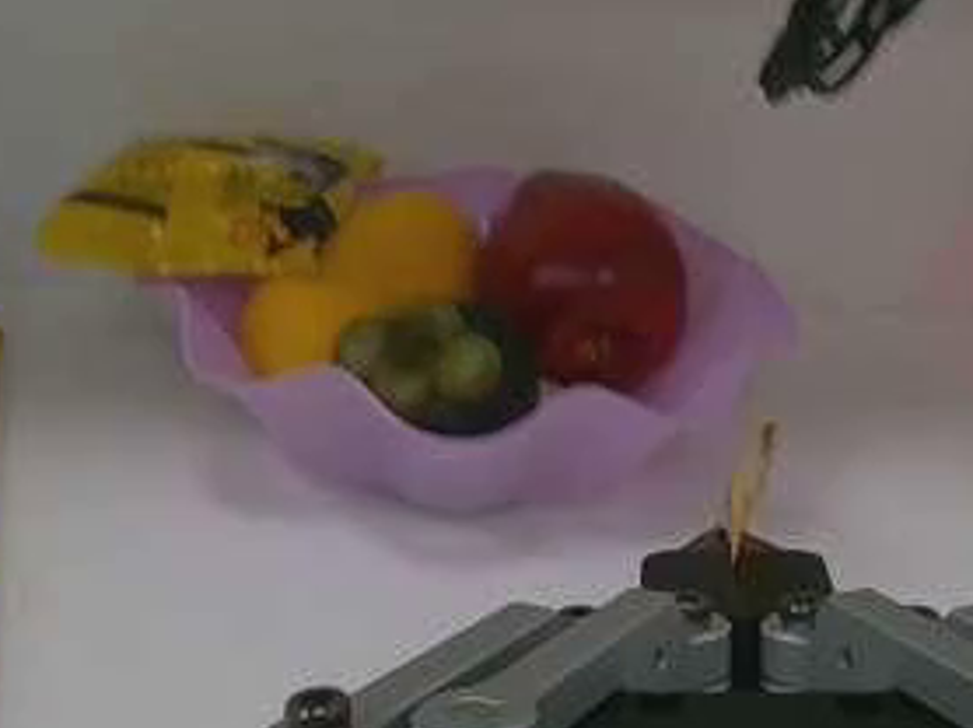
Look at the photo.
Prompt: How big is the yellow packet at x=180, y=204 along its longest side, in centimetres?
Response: 9.3

